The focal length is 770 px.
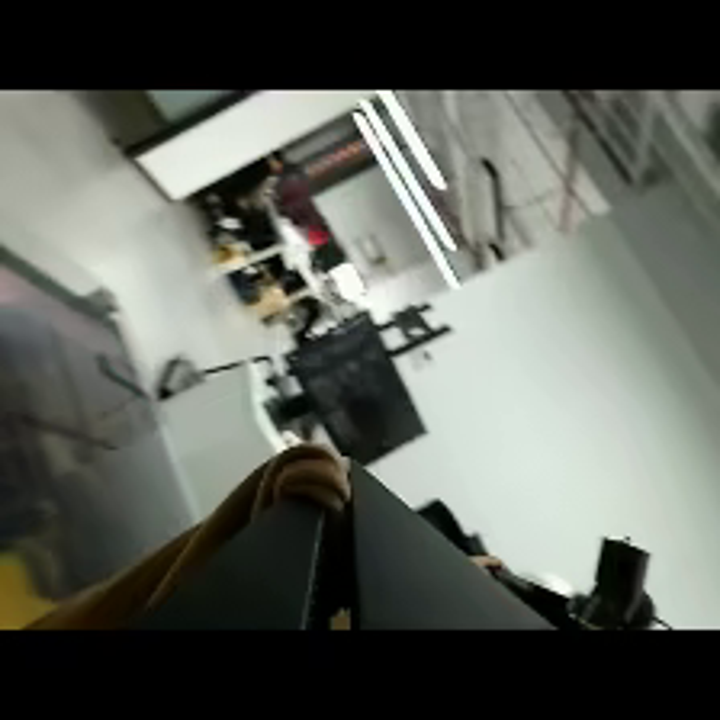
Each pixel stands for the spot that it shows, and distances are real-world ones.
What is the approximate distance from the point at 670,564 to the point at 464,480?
1.151m

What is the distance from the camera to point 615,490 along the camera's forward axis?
4.230 metres

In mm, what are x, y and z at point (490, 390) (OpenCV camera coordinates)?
(902, 108, 4504)

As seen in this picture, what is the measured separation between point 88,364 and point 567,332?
375.7cm

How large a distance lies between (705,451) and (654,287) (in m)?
1.002

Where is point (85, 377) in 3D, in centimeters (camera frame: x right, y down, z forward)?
(-38.4, 0.9, 118.3)

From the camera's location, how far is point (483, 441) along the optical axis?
4.418 m

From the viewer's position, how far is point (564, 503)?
425.3 centimetres

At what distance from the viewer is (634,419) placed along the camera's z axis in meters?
4.327

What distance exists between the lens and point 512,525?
4.255 m

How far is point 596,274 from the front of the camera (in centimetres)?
462.3

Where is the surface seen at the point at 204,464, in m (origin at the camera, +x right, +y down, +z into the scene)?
(-0.409, 0.288, 2.408)

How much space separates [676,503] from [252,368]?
2.680 meters

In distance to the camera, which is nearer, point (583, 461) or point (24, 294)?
point (24, 294)

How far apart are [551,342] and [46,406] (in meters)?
3.886

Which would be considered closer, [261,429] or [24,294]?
[24,294]

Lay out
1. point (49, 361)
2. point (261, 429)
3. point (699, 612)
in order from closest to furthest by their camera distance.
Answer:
point (49, 361) < point (261, 429) < point (699, 612)

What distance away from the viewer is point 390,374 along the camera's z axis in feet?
8.943

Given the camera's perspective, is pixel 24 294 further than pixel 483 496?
No

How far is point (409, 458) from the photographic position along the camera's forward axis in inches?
175.33

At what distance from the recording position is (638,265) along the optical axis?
461.1 centimetres

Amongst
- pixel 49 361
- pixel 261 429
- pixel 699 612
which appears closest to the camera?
pixel 49 361

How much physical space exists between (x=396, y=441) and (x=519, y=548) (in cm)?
171.3
